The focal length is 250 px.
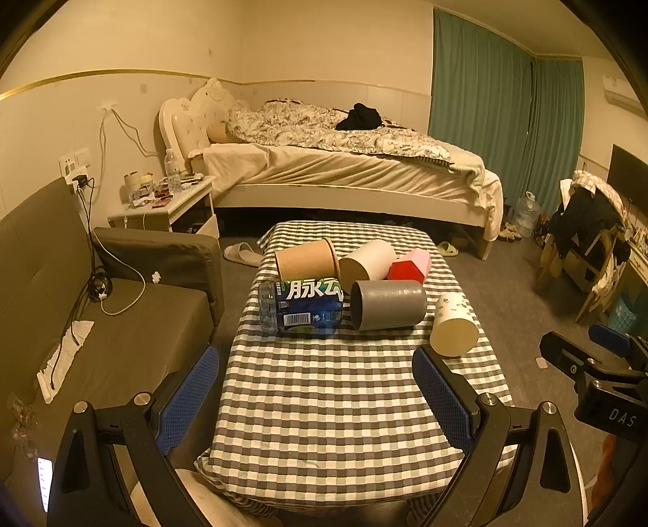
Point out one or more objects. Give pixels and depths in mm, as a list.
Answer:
- cluttered nightstand (164,211): 818 mm
- plain white cup (367,262): 379 mm
- red-and-pink faceted cup (409,266): 386 mm
- bed (344,162): 1210 mm
- brown sofa (101,324): 550 mm
- low table (324,405): 260 mm

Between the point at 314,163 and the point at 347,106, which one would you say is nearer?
the point at 314,163

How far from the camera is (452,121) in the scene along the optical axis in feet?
6.978

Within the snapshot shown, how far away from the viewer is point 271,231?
0.631m

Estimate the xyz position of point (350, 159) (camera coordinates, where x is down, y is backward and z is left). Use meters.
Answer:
(-0.621, -1.199, -0.189)

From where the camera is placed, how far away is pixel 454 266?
139.2cm

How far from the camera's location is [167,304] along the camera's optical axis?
0.652 meters

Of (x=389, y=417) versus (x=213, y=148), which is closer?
(x=389, y=417)

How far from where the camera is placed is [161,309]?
63.0 centimetres

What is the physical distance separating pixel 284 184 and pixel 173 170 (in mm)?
595

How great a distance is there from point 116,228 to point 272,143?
0.979 meters

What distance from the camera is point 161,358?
508 mm

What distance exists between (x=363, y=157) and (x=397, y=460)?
1304 millimetres

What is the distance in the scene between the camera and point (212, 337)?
0.888 metres

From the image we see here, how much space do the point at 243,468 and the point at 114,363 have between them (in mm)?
523

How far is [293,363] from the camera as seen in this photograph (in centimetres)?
30.7

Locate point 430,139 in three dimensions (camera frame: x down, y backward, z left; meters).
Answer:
(-1.064, -1.551, -0.893)

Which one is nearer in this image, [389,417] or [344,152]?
[389,417]
